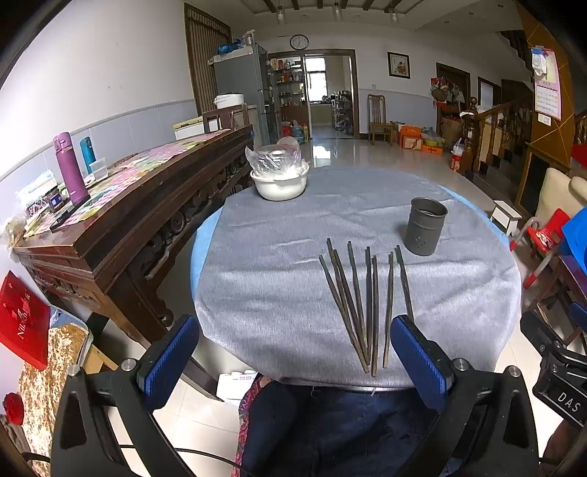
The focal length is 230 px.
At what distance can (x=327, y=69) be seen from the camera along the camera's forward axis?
345.4cm

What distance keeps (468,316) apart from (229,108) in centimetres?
183.8

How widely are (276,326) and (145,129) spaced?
1.909 meters

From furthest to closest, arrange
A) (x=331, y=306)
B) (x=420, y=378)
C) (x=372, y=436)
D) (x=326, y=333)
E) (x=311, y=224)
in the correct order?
1. (x=311, y=224)
2. (x=331, y=306)
3. (x=326, y=333)
4. (x=372, y=436)
5. (x=420, y=378)

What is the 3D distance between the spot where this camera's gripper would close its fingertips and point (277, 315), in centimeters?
22.1

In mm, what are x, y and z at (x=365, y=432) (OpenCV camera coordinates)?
(92, 228, 208)

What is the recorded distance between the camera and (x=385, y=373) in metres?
0.243

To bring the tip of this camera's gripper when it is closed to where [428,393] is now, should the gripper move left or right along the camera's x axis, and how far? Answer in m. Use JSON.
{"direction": "right", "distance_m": 0.054}

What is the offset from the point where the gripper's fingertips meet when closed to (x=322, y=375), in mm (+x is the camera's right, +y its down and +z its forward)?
(37, 121, 124)

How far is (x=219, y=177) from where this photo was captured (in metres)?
0.732

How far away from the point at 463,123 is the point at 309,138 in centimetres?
320.4

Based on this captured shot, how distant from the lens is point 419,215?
367 mm

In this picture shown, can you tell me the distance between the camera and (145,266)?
0.404 meters

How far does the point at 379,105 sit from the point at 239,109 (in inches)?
136.54

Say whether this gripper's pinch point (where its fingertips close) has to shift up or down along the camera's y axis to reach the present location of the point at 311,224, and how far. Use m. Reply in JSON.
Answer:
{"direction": "up", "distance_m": 0.103}

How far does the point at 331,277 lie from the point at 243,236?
9.44 inches

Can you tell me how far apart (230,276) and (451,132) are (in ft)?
16.274

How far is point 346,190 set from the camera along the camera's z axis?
2.243 feet

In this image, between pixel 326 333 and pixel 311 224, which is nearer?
pixel 326 333

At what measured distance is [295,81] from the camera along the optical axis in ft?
11.590

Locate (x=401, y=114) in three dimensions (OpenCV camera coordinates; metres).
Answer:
(2.190, -2.787, 3.565)

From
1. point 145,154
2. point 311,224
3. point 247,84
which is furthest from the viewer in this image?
point 247,84

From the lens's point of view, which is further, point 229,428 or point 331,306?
point 229,428

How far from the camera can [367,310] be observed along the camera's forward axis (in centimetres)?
33.2

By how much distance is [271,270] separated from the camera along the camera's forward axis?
0.423 metres

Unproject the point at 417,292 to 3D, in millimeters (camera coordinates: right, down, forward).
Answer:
(214, 70, 344)

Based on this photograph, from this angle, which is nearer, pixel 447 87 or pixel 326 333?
pixel 326 333
